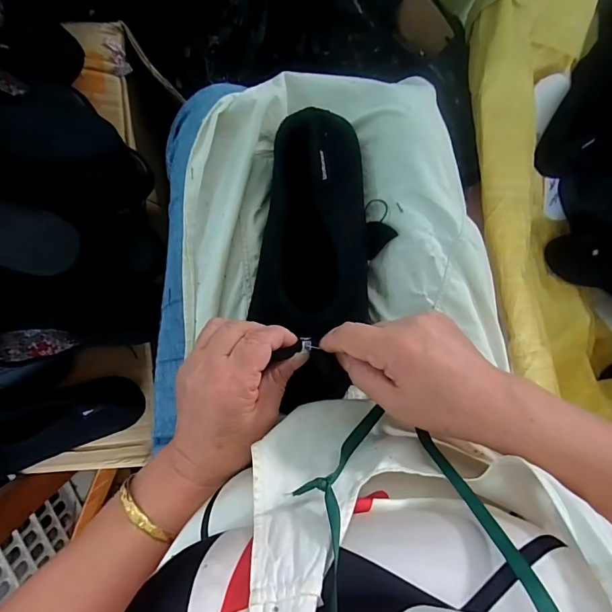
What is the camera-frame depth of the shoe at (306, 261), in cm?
34.0
